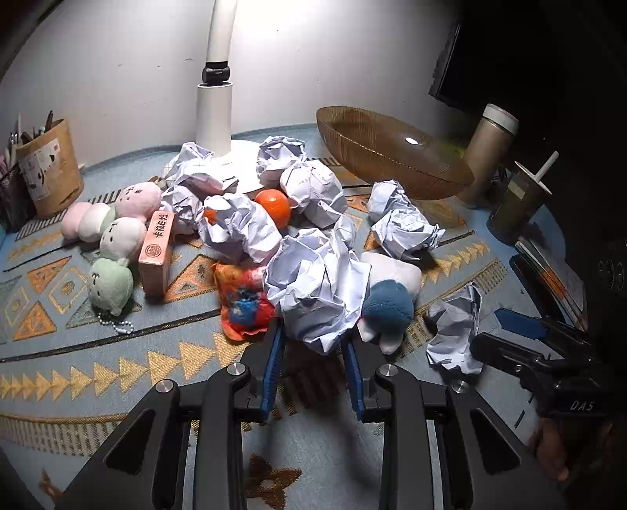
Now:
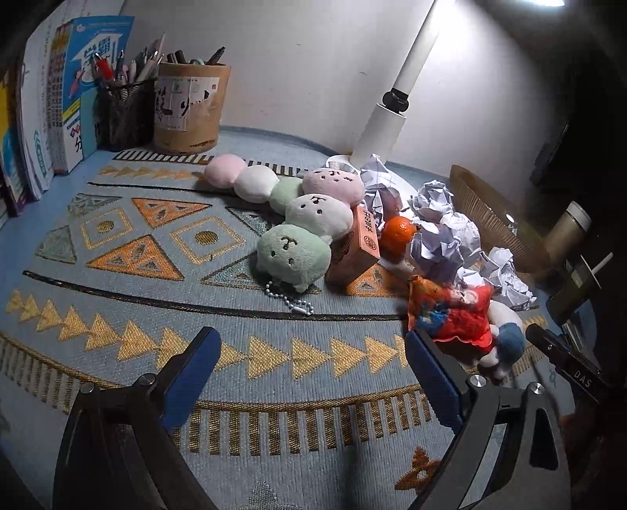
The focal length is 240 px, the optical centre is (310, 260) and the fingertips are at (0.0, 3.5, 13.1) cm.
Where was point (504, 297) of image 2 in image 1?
[392, 242]
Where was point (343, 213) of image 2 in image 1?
[130, 231]
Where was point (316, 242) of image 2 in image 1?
[111, 269]
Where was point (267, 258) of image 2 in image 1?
[90, 295]
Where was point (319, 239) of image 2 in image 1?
[115, 264]
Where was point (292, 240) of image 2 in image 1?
[96, 274]
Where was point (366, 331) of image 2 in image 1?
[182, 336]
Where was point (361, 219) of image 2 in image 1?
[151, 227]
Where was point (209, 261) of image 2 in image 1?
[69, 307]
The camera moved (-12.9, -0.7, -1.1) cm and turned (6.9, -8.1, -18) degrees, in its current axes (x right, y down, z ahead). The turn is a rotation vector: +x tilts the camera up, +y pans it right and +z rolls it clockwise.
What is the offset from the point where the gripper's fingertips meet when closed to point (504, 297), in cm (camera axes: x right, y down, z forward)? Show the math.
Match in image 1: (392, 242)
Lens distortion: too large to triangulate
Estimated depth: about 21.5 cm
Right of the camera: about 23.2 cm
Down from the camera: about 4.5 cm
Offset = (right, down, depth) - fingertips = (23.2, 4.5, 21.5) - (0.0, 3.5, 13.1) = (23.2, 1.0, 8.4) cm
Between the fingers? no
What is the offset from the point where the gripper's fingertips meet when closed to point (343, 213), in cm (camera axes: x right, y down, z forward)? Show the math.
Match in image 1: (130, 231)
Lens distortion: too large to triangulate
Estimated depth: about 17.4 cm
Right of the camera = (x - centre x) * depth / focal length = (343 - 310) * 17.4 / 240 = 2.4 cm
Down from the camera = (y - centre y) * depth / focal length = (213 - 260) * 17.4 / 240 = -3.4 cm
Offset = (right, down, depth) - fingertips = (2.4, -3.4, 17.4) - (0.0, 3.5, 13.1) = (2.4, -6.9, 4.3) cm
Between the fingers? no
